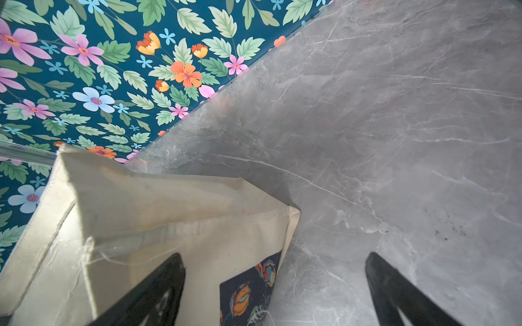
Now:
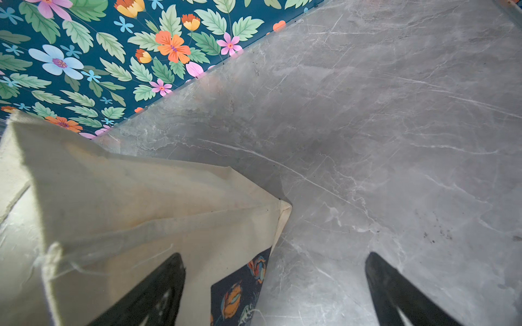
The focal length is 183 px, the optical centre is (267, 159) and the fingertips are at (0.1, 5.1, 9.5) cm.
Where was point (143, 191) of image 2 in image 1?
[159, 200]
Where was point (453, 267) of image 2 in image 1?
[469, 265]
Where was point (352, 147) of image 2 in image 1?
[355, 149]
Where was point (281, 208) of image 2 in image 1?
[290, 213]
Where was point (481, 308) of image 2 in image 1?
[505, 309]
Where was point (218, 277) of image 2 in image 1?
[227, 276]
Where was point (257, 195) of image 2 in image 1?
[266, 202]
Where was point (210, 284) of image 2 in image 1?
[219, 282]
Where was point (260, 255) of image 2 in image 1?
[269, 258]
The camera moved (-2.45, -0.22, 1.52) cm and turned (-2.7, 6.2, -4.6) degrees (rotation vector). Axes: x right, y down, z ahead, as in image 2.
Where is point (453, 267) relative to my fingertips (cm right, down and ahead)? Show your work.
Same point in image 1: (469, 265)
Lens distortion: small
Without the rotation = (469, 265) rotated by (2.7, -6.2, 4.6) degrees = (418, 257)
Parallax in x = 418 - 453 = -35 px
Pixels from centre = 418 - 267 = 151 px
Depth = (focal length * move right - pixels from centre * move ahead) / parallax = (183 * (-2.45) - 151 * 1.52) / (-35) = (-448.35 - 229.52) / (-35) = -677.87 / (-35) = 19.4 cm
Right of the camera: about 19.7 cm
Down from the camera: about 10.8 cm
From the fingertips = (right, down, depth) - fingertips = (19.7, 10.8, 19.4) - (0.1, 5.1, 9.5) = (19.6, 5.7, 9.9) cm
Would closing now pinch that exact spot? no
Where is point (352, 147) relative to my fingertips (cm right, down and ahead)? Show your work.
Same point in image 1: (355, 149)
Lens distortion: small
Without the rotation = (355, 149) rotated by (2.7, -6.2, 4.6) degrees = (333, 147)
Parallax in x = 333 - 352 = -19 px
Pixels from centre = 333 - 267 = 66 px
Depth = (focal length * move right - pixels from centre * move ahead) / parallax = (183 * (-2.45) - 66 * 1.52) / (-19) = (-448.35 - 100.32) / (-19) = -548.67 / (-19) = 28.9 cm
Right of the camera: about 13.3 cm
Down from the camera: about -1.6 cm
From the fingertips = (right, down, depth) - fingertips = (13.3, -1.6, 28.9) - (0.1, 5.1, 9.5) = (13.2, -6.7, 19.4) cm
Would closing now pinch that exact spot? no
